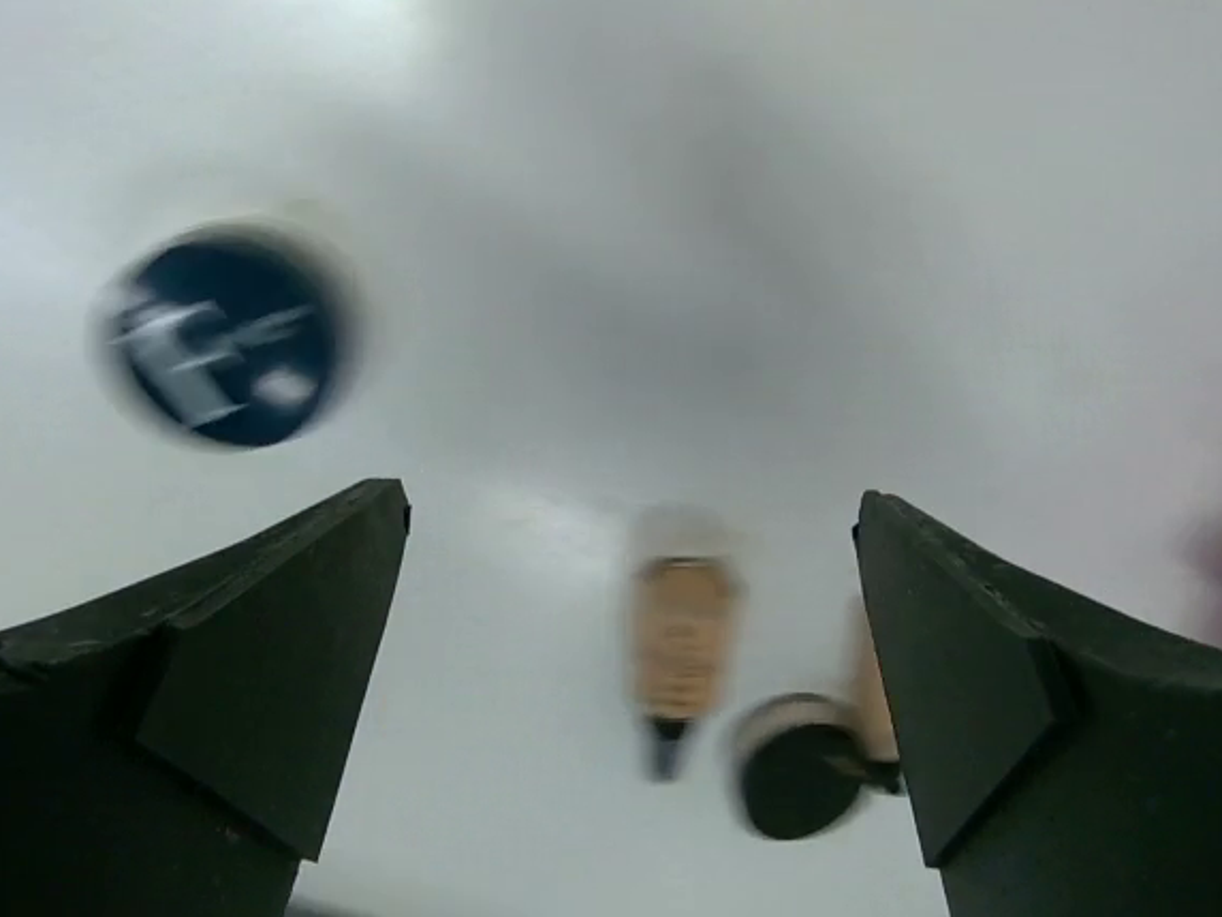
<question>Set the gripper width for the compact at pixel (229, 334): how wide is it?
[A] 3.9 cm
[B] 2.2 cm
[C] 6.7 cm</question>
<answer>C</answer>
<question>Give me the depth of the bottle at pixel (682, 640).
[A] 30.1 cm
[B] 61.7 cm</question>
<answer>A</answer>
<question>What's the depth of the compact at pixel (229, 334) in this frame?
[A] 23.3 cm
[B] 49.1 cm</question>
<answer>A</answer>
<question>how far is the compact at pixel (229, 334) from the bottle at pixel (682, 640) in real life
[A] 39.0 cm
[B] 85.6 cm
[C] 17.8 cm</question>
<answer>C</answer>
